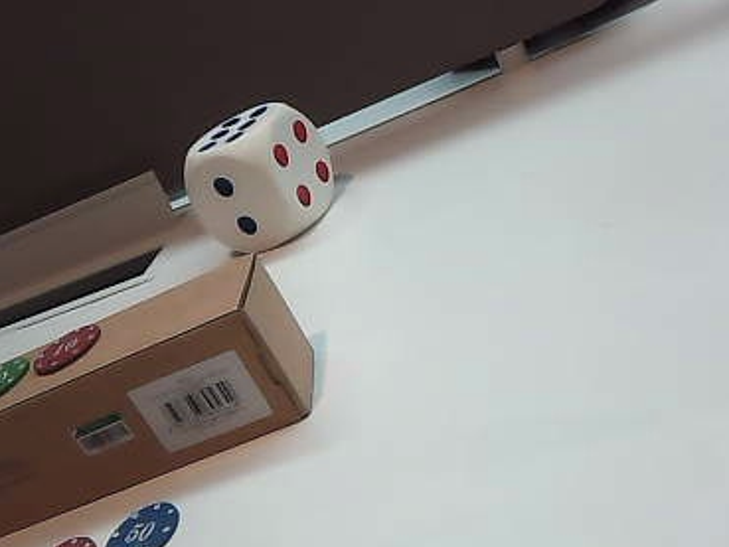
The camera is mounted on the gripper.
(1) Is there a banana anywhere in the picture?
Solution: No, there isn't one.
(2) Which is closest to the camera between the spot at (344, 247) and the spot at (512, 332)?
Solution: The spot at (512, 332), it seems.
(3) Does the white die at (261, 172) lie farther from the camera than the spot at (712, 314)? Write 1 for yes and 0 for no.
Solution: 1
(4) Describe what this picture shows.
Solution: A white die with red and dark pips sits on a white surface near a brown box with a barcode label, with poker chips at the lower left and a dark object along the top.
